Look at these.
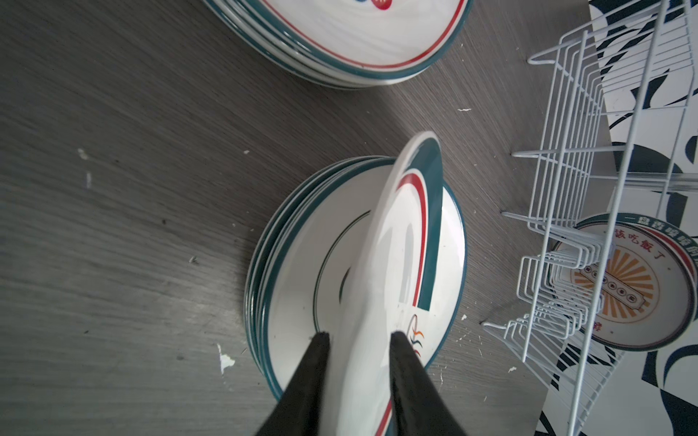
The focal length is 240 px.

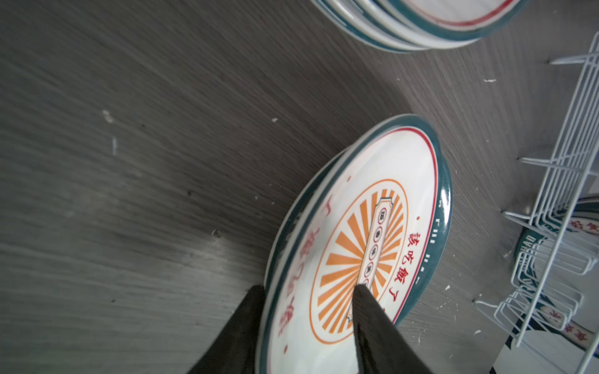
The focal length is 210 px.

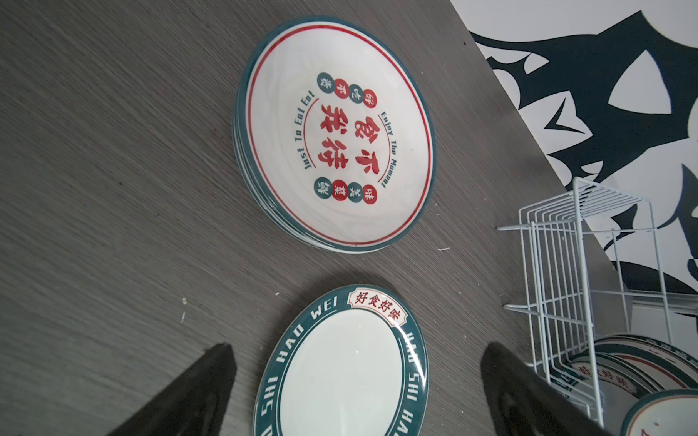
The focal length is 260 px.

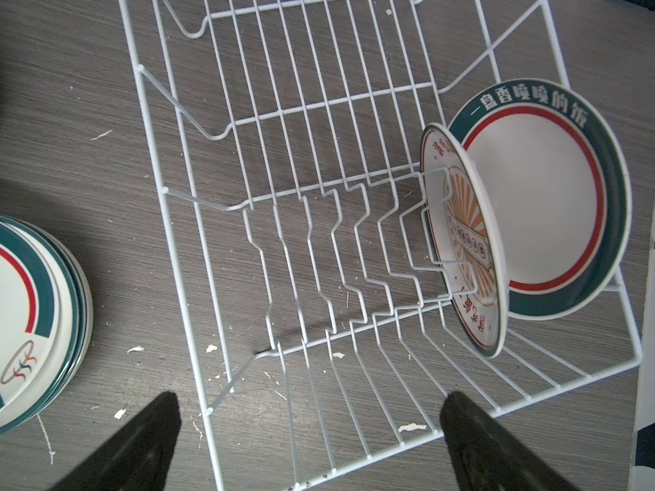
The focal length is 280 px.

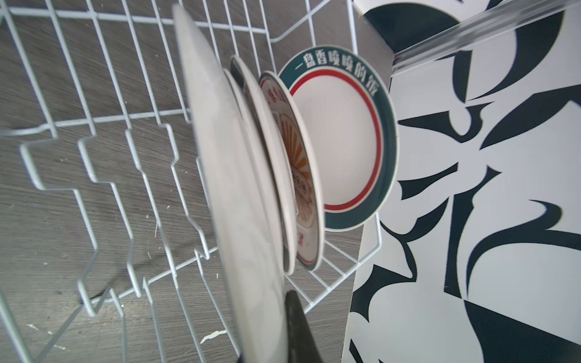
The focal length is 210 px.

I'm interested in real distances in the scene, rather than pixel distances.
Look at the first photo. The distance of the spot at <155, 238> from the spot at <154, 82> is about 72 millimeters.
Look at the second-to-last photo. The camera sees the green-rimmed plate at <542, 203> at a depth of 211 millimeters.
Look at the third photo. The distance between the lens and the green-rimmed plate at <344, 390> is 252 millimeters.
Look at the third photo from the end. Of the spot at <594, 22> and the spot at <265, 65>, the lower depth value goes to the spot at <265, 65>.
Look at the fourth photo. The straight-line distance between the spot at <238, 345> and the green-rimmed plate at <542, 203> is 297 millimeters.
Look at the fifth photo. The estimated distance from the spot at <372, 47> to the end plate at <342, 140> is 359 millimeters.
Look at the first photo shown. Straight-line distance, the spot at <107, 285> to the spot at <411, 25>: 211 millimeters.
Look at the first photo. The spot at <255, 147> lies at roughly 148 millimeters from the camera.
